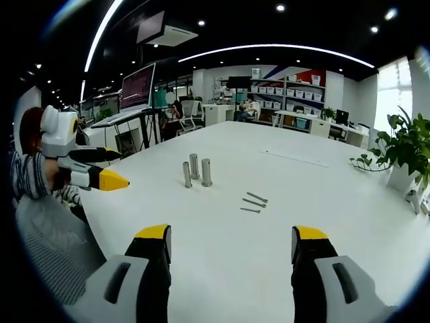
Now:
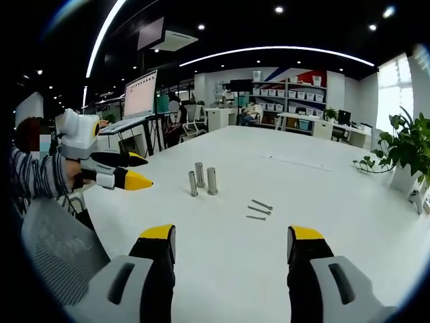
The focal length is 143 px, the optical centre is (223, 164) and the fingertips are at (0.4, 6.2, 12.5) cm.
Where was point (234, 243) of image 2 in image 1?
[228, 236]
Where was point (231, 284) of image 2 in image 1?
[226, 279]
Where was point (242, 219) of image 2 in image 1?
[237, 212]
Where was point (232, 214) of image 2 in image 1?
[227, 206]
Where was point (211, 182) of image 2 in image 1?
[205, 174]
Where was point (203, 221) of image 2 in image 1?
[197, 212]
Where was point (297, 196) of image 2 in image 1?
[293, 190]
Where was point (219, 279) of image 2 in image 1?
[214, 274]
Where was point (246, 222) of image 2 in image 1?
[241, 215]
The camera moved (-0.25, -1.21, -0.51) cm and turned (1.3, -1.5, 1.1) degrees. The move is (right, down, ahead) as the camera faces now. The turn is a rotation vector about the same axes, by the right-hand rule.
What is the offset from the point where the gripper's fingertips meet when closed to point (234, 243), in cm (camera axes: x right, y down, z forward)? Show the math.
In image 1: (228, 236)
Lens distortion: too large to triangulate
Estimated depth ~ 21.3 cm
Right of the camera ~ 1.8 cm
Down from the camera ~ 13.3 cm
Offset = (right, down, depth) - fingertips = (1.8, 13.3, 21.3) - (0.4, 6.2, 12.5) = (1.4, 7.1, 8.8) cm
If I closed now, would that point be between the fingertips? no
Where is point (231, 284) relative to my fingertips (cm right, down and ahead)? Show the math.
In image 1: (226, 279)
Lens distortion: too large to triangulate
Estimated depth ~ 14.5 cm
Right of the camera ~ 1.1 cm
Down from the camera ~ 16.5 cm
Offset = (right, down, depth) - fingertips = (1.1, 16.5, 14.5) - (0.4, 6.2, 12.5) = (0.7, 10.3, 2.0) cm
If I closed now, would that point be between the fingertips? no
